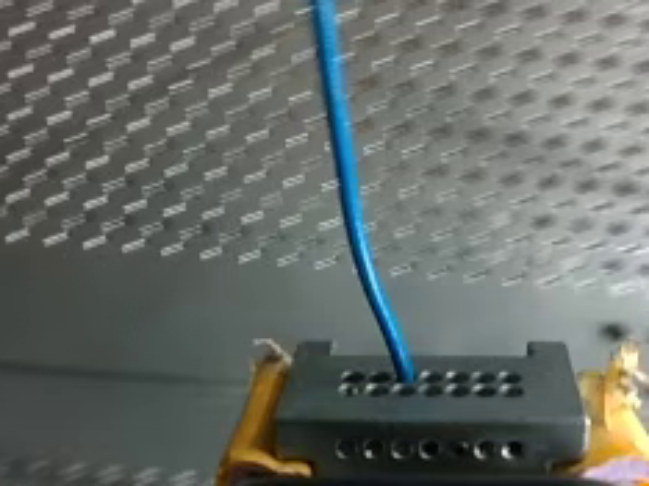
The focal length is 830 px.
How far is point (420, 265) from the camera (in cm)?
43.9
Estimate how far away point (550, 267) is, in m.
0.441
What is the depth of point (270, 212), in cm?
43.3
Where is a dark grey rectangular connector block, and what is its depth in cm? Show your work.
Location: (489, 412)
Edge pixels: (281, 408), (581, 408)
Size in pixels = 581 − 281 = 300 px
True size ≈ 4.1 cm
Depth = focal length × true size / size in pixels = 830 × 4.1 / 300 = 11.3 cm
